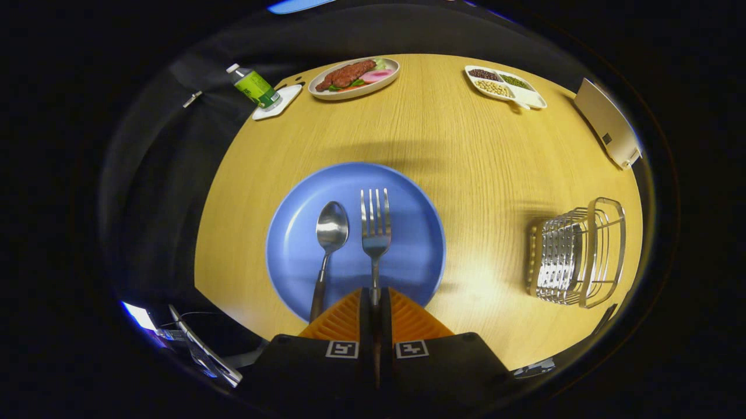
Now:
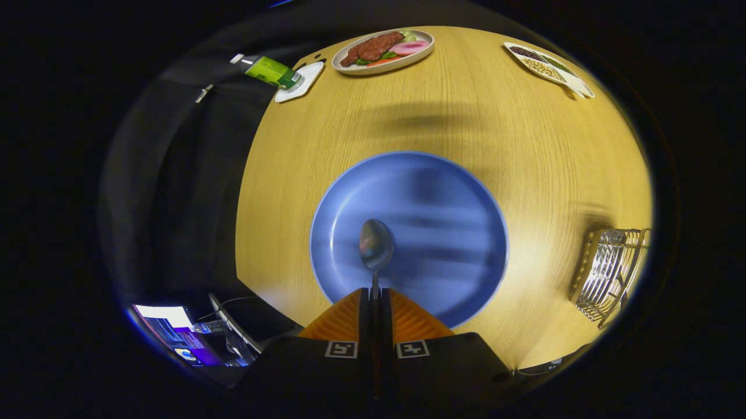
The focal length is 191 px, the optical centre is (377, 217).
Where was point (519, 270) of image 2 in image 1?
[463, 268]
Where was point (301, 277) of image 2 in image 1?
[256, 282]
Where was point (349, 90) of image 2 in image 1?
[318, 113]
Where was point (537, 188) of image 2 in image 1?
[473, 191]
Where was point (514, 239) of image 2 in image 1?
[453, 239]
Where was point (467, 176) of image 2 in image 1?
[409, 183]
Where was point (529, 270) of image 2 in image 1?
[474, 265]
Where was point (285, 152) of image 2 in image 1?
[254, 165]
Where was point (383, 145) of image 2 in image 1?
[338, 160]
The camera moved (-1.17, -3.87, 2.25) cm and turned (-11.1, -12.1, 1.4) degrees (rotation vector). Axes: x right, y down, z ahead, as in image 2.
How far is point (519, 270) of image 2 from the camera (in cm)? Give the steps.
Match in image 1: (463, 268)
Lens distortion: too large to triangulate
Estimated depth ≈ 14.6 cm
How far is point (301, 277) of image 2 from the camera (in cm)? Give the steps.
Match in image 1: (256, 282)
Lens distortion: too large to triangulate
Estimated depth ≈ 27.3 cm
